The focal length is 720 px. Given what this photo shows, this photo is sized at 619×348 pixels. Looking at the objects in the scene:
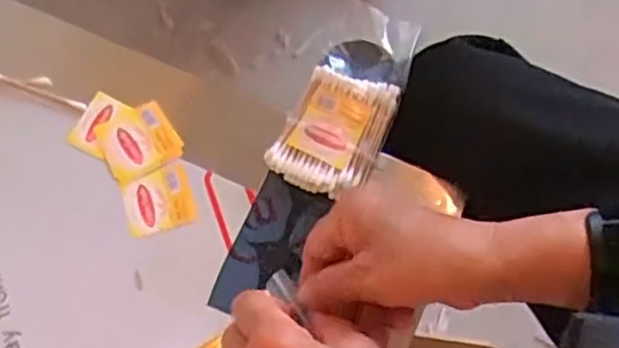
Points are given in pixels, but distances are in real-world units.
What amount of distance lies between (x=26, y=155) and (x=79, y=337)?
12.7 cm

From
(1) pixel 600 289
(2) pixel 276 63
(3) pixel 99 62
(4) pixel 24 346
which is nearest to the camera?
(1) pixel 600 289

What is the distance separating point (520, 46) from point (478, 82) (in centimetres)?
64.0

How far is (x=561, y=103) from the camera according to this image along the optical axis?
45.0cm

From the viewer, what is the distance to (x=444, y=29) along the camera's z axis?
3.568 feet

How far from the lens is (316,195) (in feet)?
1.490

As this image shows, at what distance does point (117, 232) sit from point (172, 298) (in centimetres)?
5.5

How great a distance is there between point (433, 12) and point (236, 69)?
12.09 inches

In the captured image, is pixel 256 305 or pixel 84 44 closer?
pixel 256 305

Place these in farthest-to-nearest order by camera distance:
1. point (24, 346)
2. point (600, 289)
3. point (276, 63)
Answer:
point (276, 63), point (24, 346), point (600, 289)

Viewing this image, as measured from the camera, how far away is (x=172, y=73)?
1.582 feet

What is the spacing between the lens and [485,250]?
36.4cm

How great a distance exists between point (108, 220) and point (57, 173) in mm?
48

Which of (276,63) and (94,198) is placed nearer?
(94,198)

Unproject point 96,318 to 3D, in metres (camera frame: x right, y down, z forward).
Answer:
(-0.131, 0.089, 0.444)

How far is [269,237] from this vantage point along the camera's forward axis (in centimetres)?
45.5

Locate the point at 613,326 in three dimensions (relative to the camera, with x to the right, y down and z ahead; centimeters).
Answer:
(14.2, 7.1, 33.3)

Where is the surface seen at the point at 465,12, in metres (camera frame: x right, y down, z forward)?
(0.233, -0.242, 1.068)

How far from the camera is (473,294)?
0.368 m

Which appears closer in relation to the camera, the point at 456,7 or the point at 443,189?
the point at 443,189

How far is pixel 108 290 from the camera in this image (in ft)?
1.479

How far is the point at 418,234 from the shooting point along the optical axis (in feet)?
1.216

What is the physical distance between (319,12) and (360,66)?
684mm
